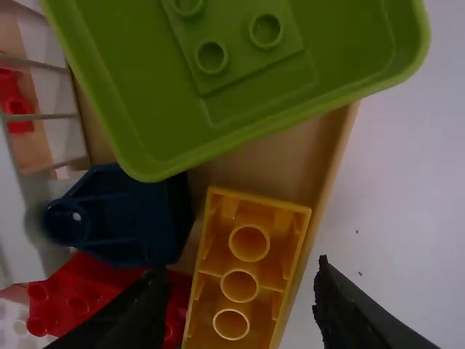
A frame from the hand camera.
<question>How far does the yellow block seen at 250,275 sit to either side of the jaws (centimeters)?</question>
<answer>Right by 0.3 cm.</answer>
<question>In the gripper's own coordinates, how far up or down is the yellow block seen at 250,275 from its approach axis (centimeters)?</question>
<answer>Up by 0.4 cm.</answer>
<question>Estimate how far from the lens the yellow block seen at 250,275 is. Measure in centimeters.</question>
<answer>9.1 cm.</answer>
